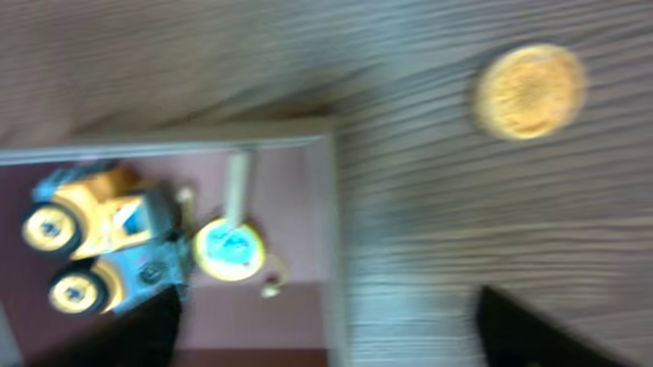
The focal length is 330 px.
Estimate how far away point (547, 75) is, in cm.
17.9
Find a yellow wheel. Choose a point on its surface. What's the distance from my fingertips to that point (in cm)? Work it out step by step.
Where the fingertips would meet: at (322, 303), depth ~ 9.5 cm
Yellow wheel: at (51, 225), depth ~ 18.4 cm
Ahead = object depth - fingertip depth = 18.4 - 9.5 = 8.9 cm
Right of the fingertips ~ -15.3 cm
Down from the fingertips ~ -1.0 cm
Distance = sqrt(ahead**2 + right**2 + down**2) = sqrt(8.9**2 + (-15.3)**2 + (-1.0)**2) = 17.7 cm
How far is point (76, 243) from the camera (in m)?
0.188
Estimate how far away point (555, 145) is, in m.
0.211
